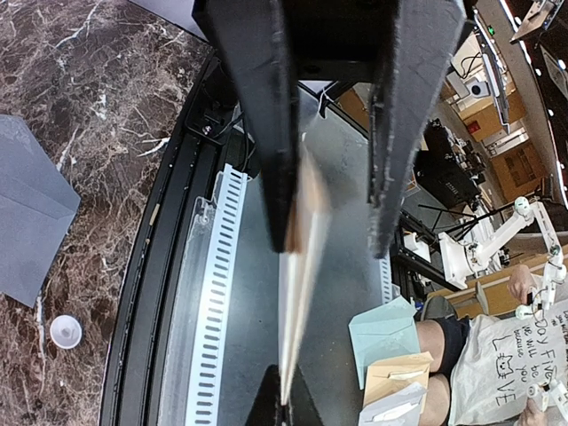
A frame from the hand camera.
**Question:** The spot at pixel 192,346 — depth? Measure in meters. Tell me briefly.
**Answer:** About 0.30 meters.

**Question:** depth of the spot at pixel 461,167
Measure in meters. Tell me briefly.
**Answer:** Around 2.98 meters.

**Question:** What depth does the camera see the spot at pixel 215,398 at? Measure in meters. Tell me briefly.
**Answer:** Around 0.29 meters.

**Question:** What's the distance from my viewpoint to the spot at pixel 320,146? Measure in meters. Answer in a sentence.
**Answer:** It's about 0.62 meters away.

**Question:** Range to the spot at pixel 91,141? Measure in meters. Answer in a sentence.
**Answer:** The spot at pixel 91,141 sits about 0.31 meters away.

